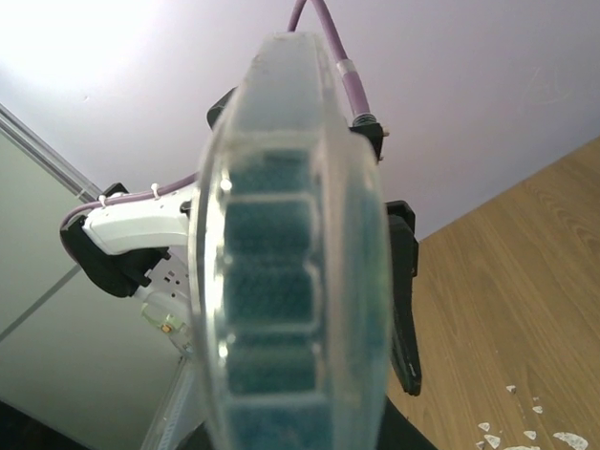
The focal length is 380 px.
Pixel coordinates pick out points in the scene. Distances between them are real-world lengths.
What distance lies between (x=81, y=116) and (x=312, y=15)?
1.559 feet

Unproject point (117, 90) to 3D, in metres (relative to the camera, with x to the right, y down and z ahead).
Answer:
(-0.338, -0.249, 0.689)

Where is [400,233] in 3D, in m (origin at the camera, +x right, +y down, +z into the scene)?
(0.053, 0.005, 0.198)

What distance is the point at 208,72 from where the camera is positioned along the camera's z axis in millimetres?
661

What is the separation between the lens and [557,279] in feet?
1.562

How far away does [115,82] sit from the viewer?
2.237 feet

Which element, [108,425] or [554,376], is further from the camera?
[108,425]

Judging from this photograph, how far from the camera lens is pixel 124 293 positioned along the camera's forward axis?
488 millimetres

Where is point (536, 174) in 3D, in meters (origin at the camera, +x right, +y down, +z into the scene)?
(0.411, -0.088, 0.642)

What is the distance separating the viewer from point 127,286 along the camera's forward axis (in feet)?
1.582

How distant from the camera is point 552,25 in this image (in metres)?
0.584

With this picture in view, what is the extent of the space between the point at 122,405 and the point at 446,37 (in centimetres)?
135.0

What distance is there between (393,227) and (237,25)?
558 millimetres

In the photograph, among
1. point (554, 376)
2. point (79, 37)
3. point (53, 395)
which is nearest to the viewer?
point (554, 376)

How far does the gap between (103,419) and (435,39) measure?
57.47 inches

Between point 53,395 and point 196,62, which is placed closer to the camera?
point 196,62

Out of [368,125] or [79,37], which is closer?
[368,125]

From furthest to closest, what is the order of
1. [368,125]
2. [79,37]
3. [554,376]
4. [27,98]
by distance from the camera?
1. [27,98]
2. [79,37]
3. [554,376]
4. [368,125]

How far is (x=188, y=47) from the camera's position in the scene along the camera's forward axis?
64.3 centimetres

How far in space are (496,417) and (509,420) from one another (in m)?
0.015

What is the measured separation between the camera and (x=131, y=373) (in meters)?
1.124

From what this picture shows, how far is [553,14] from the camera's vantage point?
57.6 cm

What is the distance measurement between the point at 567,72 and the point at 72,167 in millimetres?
942
